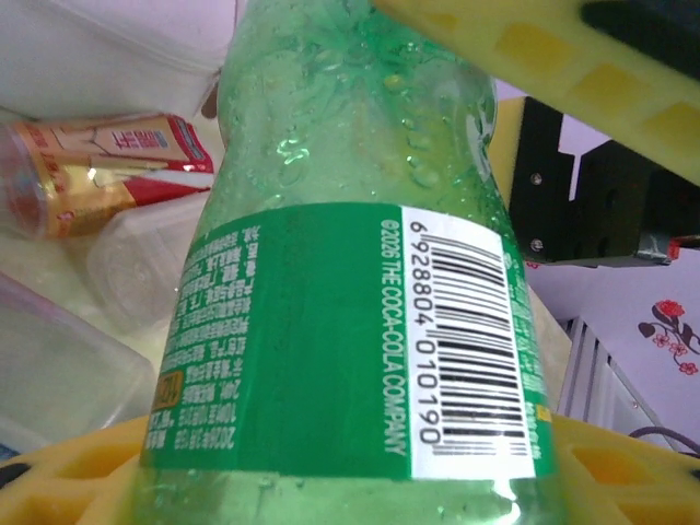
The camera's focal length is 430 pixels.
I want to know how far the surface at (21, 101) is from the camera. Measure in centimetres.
~24.7 cm.

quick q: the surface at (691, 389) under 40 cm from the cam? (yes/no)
No.

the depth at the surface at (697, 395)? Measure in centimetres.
~58.3 cm.

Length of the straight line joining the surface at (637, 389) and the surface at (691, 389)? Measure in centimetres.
~6.3 cm.

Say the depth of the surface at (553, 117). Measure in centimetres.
~16.6 cm.

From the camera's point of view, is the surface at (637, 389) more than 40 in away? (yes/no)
No.

